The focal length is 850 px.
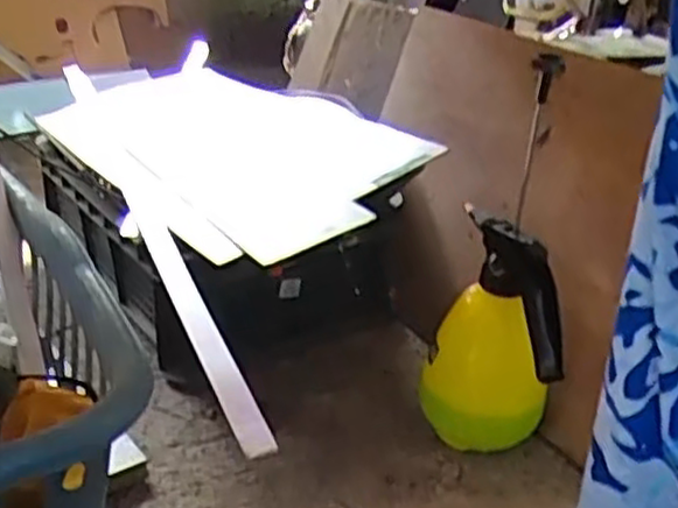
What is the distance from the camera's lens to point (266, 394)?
1.094m

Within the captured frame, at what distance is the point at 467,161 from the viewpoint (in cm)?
113.7

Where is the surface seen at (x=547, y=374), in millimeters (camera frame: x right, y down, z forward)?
(211, 122, 864)

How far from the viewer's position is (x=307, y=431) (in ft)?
3.365

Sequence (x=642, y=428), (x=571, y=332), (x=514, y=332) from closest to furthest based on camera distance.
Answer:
(x=642, y=428)
(x=514, y=332)
(x=571, y=332)

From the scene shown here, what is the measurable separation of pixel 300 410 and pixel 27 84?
2005 millimetres

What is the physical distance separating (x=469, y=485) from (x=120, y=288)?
0.527 m

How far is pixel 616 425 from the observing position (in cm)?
39.0

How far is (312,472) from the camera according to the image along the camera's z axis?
939 millimetres

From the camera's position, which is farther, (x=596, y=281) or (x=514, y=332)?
(x=596, y=281)

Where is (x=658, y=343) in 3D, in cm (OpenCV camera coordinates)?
(13.4, 3.7, 35.9)

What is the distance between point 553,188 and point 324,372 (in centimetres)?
38.7

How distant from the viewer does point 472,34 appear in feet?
4.119

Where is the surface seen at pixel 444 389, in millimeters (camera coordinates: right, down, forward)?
(117, 151, 945)

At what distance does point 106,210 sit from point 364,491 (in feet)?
1.794

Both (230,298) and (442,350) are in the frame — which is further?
(230,298)

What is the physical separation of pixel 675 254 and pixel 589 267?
674 mm

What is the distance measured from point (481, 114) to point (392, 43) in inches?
14.39

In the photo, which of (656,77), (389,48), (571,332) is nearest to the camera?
(571,332)

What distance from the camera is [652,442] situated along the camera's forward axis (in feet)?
1.293

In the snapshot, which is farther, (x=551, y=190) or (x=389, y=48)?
(x=389, y=48)

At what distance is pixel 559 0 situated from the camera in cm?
204.6

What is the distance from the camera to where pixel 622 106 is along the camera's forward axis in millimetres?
1070
